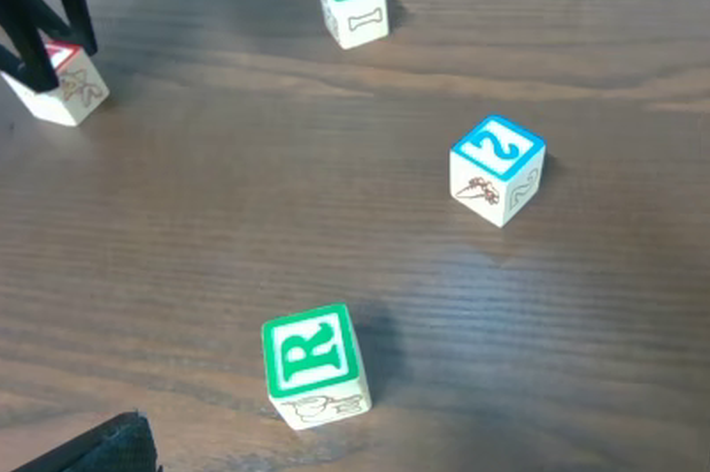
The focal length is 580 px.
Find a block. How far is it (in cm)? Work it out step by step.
Position in the image: (314, 365)
Endpoints: (299, 315), (326, 421)
Size in the image = √((326 - 299)² + (421 - 315)²) = 109 px
True size ≈ 3.8 cm
Distance = focal length · true size / size in the image = 580 · 3.8 / 109 = 20.2 cm
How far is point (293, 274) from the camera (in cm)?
24.4
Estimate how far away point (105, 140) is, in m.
0.298
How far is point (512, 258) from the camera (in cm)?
24.3
